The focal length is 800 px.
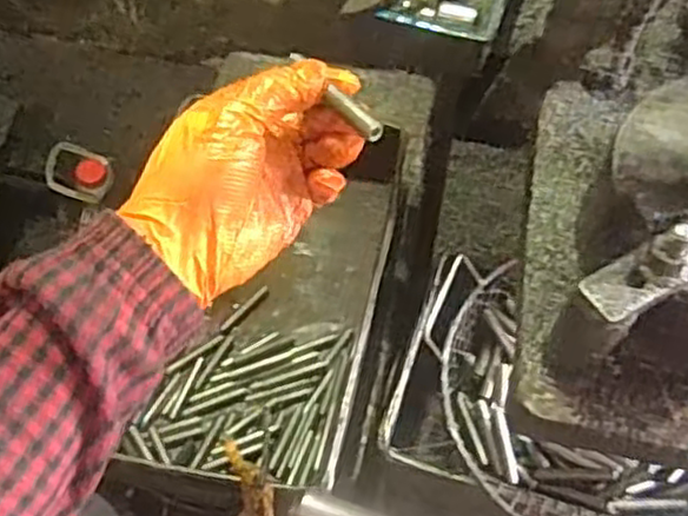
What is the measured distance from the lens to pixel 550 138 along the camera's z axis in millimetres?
615

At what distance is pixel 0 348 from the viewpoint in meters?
0.363

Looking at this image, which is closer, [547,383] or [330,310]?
[547,383]

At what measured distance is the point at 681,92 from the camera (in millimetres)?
540

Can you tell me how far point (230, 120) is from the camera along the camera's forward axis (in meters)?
0.383

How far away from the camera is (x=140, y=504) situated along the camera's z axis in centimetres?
95.5

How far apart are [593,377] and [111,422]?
297 millimetres

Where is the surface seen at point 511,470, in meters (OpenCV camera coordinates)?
(0.164, 0.211, 0.812)

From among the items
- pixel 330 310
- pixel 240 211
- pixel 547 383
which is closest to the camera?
pixel 240 211

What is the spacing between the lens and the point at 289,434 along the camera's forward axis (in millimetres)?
846

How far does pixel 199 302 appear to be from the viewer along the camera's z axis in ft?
1.312

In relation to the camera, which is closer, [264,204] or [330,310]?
[264,204]

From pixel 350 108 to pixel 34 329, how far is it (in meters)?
0.190

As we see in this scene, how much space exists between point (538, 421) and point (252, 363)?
45.7 centimetres

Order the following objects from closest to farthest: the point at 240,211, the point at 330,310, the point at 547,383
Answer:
the point at 240,211 → the point at 547,383 → the point at 330,310

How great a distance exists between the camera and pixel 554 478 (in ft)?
2.655

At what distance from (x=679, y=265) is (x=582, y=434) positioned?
0.127m

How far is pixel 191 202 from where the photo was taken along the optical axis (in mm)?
380

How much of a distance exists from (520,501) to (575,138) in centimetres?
35.3

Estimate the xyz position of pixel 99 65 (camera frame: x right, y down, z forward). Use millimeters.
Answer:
(-622, -487, 1973)

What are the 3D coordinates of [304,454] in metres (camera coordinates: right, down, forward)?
(-0.044, 0.204, 0.833)

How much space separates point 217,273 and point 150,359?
0.054 metres

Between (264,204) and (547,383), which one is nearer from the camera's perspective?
(264,204)
